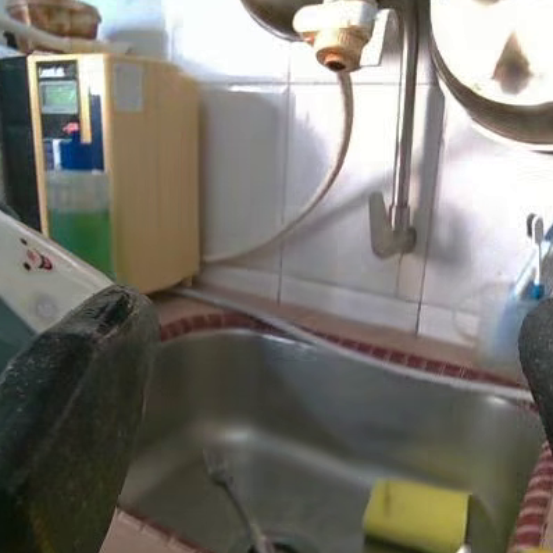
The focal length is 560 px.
the yellow sponge at (x=413, y=516) len (m) = 0.094
the yellow sponge at (x=413, y=516) width (m) = 0.066
